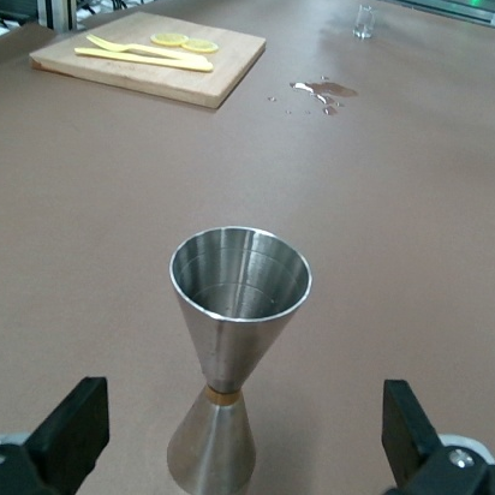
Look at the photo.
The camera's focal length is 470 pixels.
tool-frame move to the jigger at <239, 279> - 0 centimeters left / 4 centimeters up / 2 centimeters forward
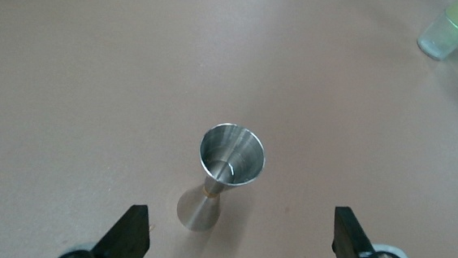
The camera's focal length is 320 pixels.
tool-frame move to the jigger at <231, 150> - 1 centimeter left / 1 centimeter up / 8 centimeters forward
